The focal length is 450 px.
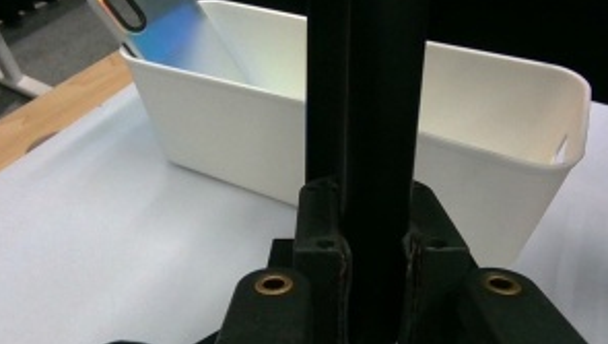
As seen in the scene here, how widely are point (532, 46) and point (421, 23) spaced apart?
671 millimetres

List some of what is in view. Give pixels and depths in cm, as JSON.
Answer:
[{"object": "white bin", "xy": [458, 147], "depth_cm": 21.4}, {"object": "blue iridescent phone case", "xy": [155, 15], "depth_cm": 30.8}]

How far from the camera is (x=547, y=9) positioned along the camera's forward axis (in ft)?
1.99

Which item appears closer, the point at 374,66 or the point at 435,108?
the point at 374,66

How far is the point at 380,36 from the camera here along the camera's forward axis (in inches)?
2.67

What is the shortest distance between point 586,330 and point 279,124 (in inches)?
8.29

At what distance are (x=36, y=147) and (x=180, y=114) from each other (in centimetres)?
19.7

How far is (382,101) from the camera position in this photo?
71 millimetres

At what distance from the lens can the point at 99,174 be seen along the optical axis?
13.81 inches

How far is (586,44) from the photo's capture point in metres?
0.59

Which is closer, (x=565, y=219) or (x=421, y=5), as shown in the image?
(x=421, y=5)

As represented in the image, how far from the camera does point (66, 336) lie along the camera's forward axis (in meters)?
0.25

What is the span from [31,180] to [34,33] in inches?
78.84

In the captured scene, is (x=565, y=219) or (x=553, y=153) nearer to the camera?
(x=553, y=153)

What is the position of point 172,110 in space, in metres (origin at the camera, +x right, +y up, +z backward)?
(-0.087, 0.040, -0.303)

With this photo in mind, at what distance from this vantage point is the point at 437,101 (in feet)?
1.01

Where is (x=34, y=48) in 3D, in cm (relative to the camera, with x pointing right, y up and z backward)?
(-111.3, 50.7, -191.3)

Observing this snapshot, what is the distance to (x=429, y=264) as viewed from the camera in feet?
0.25
